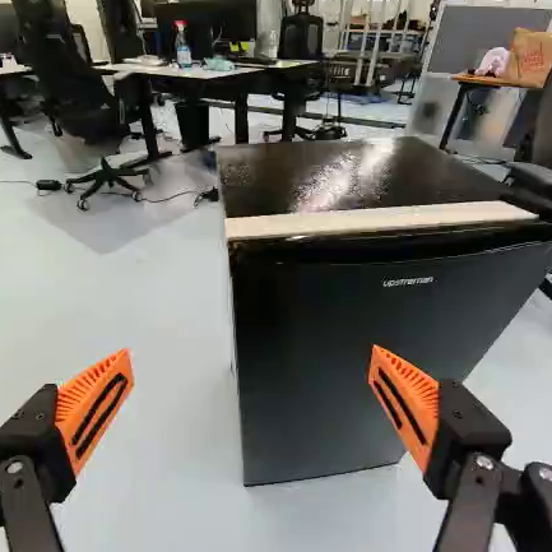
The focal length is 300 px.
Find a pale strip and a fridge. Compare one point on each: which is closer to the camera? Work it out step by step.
Pale strip: at (379, 219), depth ≈ 39.7 cm
Fridge: at (339, 342), depth ≈ 46.7 cm
Compare the depths: 39.7 < 46.7
Closer to the camera: pale strip
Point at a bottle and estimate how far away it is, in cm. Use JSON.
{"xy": [184, 47], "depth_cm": 185.3}
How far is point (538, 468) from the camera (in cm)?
10.3
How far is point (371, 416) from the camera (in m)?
0.648
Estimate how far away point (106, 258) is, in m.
1.696
